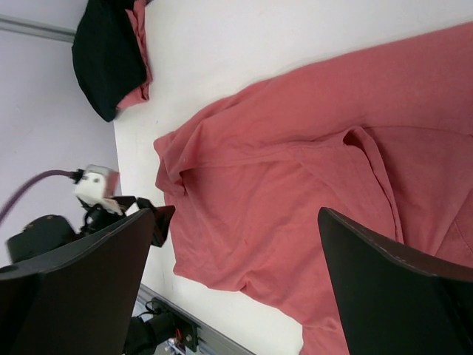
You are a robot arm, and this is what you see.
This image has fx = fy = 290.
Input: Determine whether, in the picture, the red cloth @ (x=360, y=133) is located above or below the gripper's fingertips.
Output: above
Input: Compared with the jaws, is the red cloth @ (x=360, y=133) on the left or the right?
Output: right
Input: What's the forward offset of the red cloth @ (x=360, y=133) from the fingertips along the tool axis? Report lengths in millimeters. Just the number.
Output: 160
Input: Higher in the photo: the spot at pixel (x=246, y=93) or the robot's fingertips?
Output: the spot at pixel (x=246, y=93)
